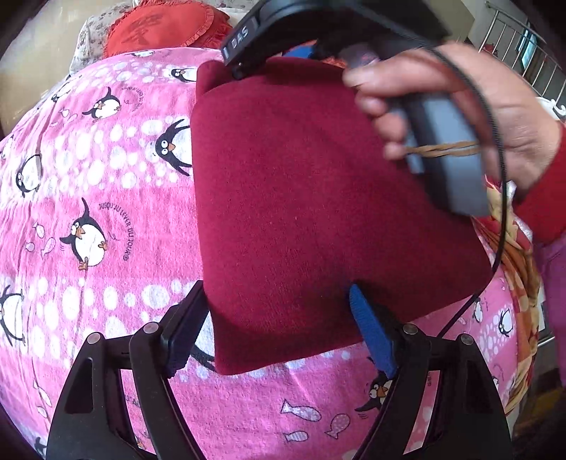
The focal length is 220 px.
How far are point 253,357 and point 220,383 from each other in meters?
0.032

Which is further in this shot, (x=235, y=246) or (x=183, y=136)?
(x=183, y=136)

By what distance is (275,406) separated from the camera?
100 mm

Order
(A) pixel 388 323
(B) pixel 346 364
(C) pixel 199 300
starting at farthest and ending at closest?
(B) pixel 346 364, (C) pixel 199 300, (A) pixel 388 323

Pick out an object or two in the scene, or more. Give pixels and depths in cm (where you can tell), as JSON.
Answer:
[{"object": "dark red knit garment", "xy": [301, 212], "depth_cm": 11.9}, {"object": "pink penguin blanket", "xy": [88, 177]}]

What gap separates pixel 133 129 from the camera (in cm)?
13.9

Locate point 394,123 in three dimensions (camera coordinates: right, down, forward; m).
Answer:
(0.066, -0.062, 0.102)

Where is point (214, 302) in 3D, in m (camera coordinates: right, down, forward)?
(-0.033, 0.036, 0.103)

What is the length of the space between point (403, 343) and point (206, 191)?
12.4 centimetres

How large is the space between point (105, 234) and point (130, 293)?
0.051 meters

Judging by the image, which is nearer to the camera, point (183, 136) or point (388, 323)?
point (388, 323)

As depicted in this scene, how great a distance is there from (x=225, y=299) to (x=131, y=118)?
174 millimetres

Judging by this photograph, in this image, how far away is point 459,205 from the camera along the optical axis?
90 mm

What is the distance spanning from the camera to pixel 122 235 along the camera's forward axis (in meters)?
0.129

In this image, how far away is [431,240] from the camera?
0.128 m

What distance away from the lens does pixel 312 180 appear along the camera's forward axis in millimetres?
126

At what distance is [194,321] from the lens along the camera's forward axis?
8.7cm

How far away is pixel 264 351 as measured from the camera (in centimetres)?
9.9
